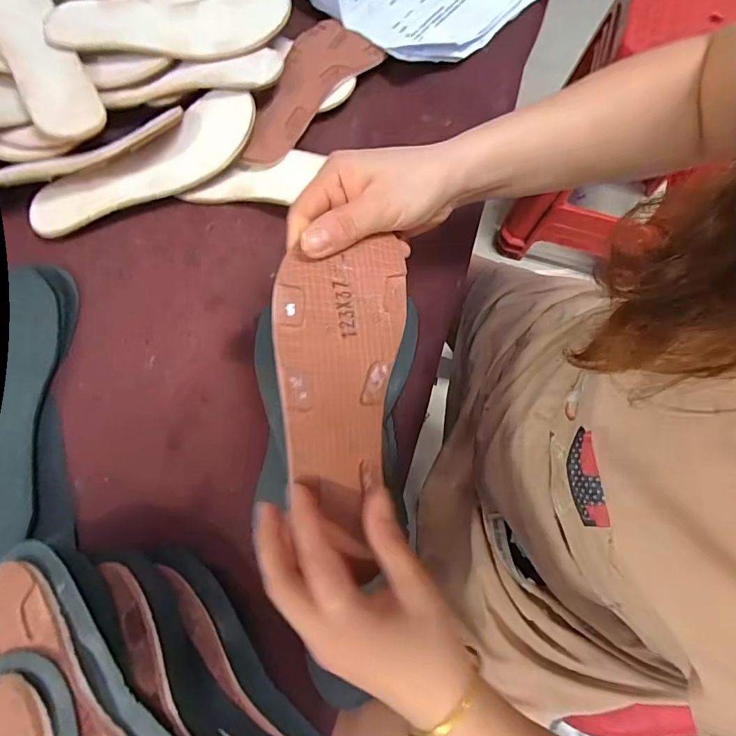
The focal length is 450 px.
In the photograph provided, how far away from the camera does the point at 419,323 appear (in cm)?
40.9

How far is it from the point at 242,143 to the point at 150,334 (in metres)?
0.198

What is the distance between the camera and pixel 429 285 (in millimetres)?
415

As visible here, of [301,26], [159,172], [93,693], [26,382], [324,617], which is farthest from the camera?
[301,26]

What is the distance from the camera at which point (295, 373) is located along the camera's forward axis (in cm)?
26.8

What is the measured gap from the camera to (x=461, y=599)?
1.402ft

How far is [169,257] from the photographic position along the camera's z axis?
0.425 m

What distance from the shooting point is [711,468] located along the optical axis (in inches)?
6.92

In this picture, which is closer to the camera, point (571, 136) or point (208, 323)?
point (571, 136)

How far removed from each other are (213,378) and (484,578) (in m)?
0.310

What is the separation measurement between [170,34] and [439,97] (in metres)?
0.277

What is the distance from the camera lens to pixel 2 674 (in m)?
0.251

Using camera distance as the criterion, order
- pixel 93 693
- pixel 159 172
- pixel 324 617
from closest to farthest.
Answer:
pixel 324 617 → pixel 93 693 → pixel 159 172

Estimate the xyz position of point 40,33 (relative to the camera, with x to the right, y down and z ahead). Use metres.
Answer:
(-0.314, -0.321, 0.430)

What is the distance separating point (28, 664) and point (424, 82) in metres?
0.582

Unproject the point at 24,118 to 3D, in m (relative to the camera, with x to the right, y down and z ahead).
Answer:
(-0.326, -0.237, 0.426)

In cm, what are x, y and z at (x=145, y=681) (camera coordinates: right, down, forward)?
(-14.5, 20.4, 29.1)

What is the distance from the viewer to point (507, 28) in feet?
1.657

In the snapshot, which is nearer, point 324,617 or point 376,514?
point 324,617

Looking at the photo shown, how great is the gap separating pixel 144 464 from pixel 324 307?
21.9 centimetres

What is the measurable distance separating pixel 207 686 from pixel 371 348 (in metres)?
0.259

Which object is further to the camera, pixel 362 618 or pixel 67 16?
pixel 67 16

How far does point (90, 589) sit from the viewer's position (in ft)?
0.945
